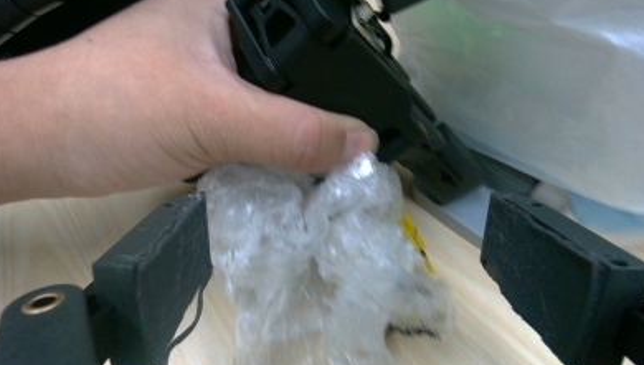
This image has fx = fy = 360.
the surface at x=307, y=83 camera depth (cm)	10.9
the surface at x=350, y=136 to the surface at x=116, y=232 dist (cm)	13.2
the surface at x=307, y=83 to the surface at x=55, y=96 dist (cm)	7.3
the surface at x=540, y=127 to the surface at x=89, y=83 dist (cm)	16.0
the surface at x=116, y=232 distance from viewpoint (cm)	17.6
